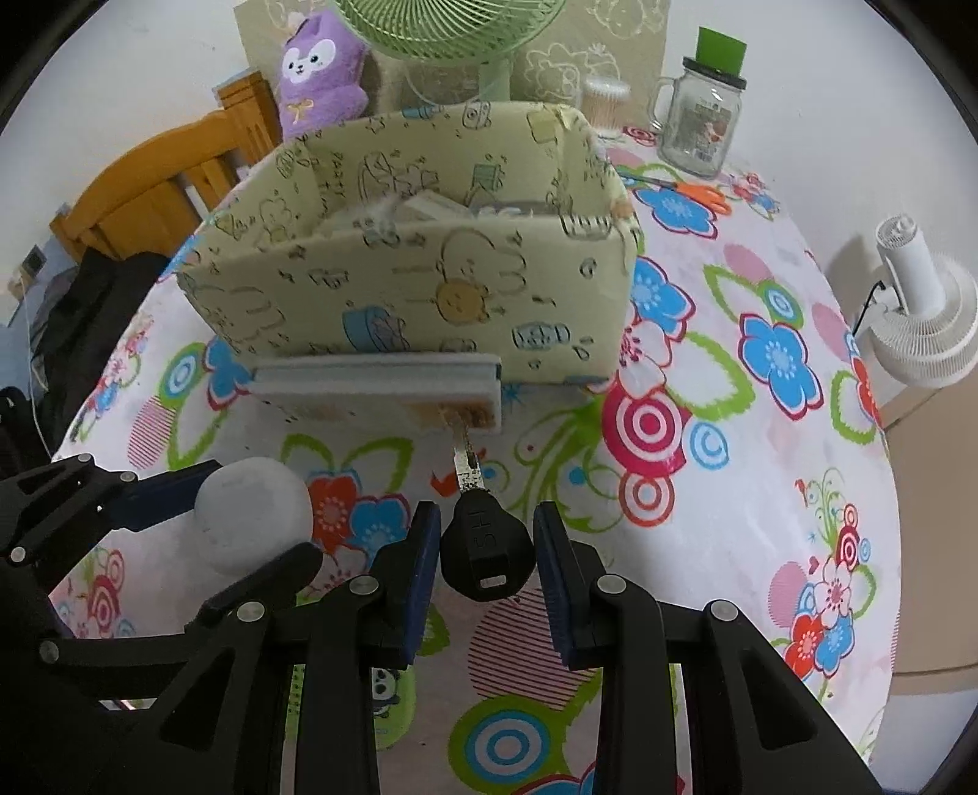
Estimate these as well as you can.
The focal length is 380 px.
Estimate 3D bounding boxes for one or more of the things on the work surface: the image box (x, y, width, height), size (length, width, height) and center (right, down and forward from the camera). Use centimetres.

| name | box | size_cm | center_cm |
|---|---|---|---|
| cream fabric storage box | [178, 103, 461, 280] | [19.7, 16.2, 10.0] | [-4.2, -9.5, 19.1] |

